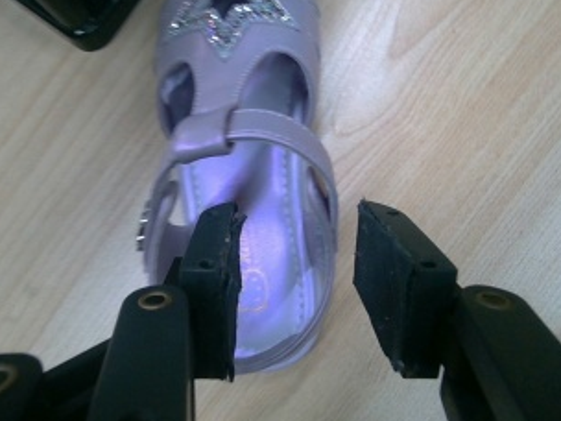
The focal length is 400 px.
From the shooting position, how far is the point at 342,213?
0.572 feet

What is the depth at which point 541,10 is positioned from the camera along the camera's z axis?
18.0 cm

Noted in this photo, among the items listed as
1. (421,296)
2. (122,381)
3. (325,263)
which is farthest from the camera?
(325,263)

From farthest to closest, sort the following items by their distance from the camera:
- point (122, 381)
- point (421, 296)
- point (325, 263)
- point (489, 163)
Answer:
point (489, 163) > point (325, 263) > point (421, 296) > point (122, 381)

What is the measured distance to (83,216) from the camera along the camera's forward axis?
183mm

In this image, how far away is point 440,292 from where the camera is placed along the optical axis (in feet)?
0.249

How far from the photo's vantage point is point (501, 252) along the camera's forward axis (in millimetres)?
169

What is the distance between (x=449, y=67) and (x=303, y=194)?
0.092 m

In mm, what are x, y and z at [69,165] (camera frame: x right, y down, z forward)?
(-102, -22, 187)

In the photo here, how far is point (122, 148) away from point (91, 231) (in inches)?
1.64

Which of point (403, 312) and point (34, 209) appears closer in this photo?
point (403, 312)

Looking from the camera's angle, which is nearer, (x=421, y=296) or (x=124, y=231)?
(x=421, y=296)

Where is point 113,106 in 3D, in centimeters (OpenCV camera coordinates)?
(-8.1, -5.0, 18.8)

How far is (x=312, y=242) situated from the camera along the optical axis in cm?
15.0

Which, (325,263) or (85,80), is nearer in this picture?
(325,263)

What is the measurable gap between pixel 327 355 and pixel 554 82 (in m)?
0.150

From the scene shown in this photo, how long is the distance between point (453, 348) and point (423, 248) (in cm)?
1.9

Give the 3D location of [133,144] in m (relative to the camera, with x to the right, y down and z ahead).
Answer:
(-0.069, -0.031, 0.185)

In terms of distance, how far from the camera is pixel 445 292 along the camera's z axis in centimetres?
7.6

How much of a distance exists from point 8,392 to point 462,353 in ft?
0.236

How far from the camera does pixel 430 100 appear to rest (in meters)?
0.178

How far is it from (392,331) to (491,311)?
0.069 ft

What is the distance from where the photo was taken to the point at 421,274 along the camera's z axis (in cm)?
7.5
